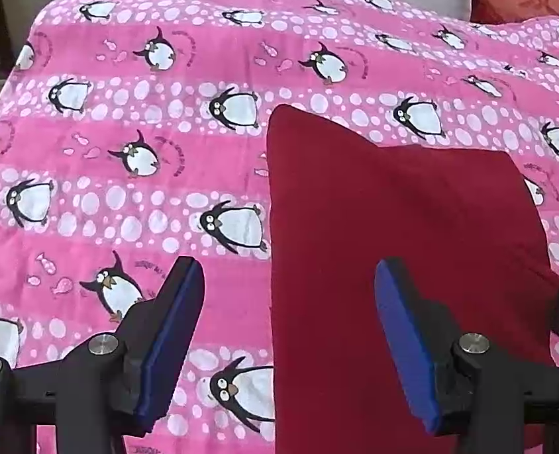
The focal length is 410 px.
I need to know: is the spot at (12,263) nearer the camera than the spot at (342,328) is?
No

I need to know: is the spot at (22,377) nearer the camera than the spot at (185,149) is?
Yes

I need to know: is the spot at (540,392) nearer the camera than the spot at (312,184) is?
Yes

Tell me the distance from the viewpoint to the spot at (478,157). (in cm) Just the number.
29.6

